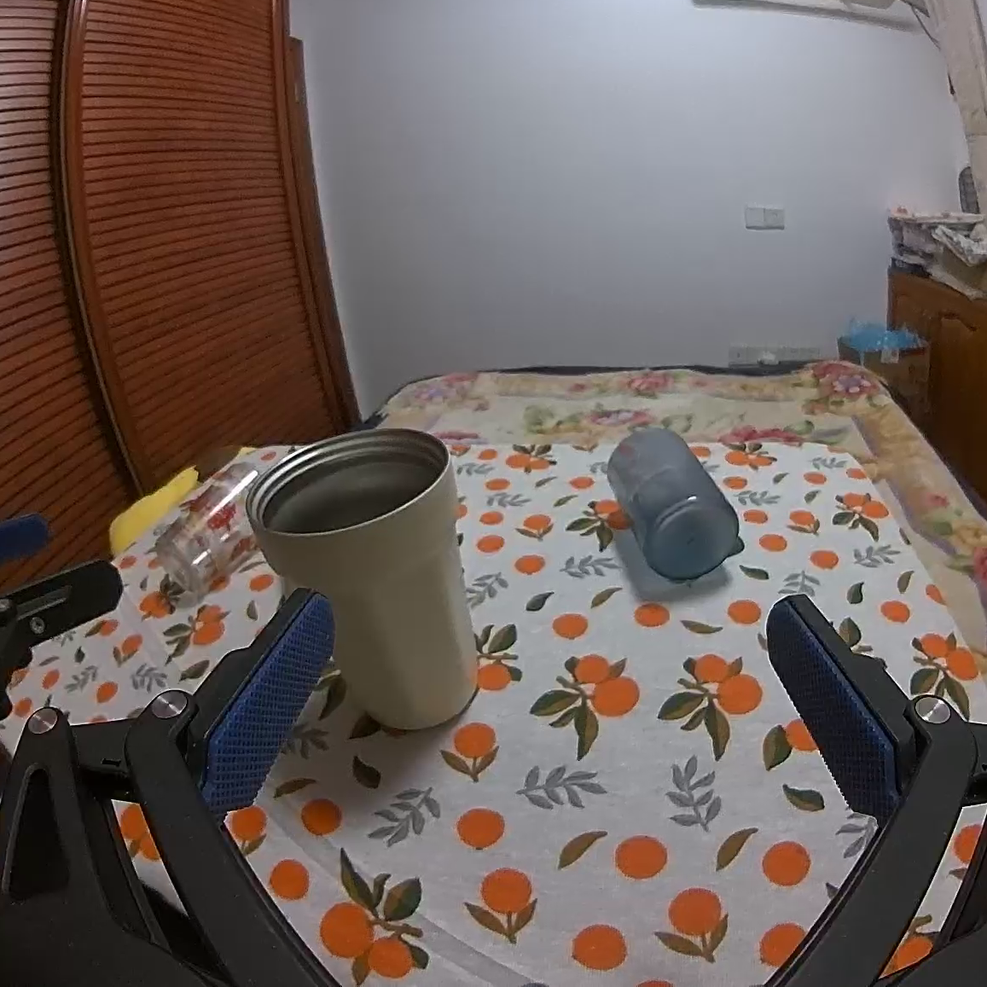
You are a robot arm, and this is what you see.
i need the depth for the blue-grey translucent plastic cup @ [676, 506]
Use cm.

30.4 centimetres

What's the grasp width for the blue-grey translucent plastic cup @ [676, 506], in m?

0.060 metres

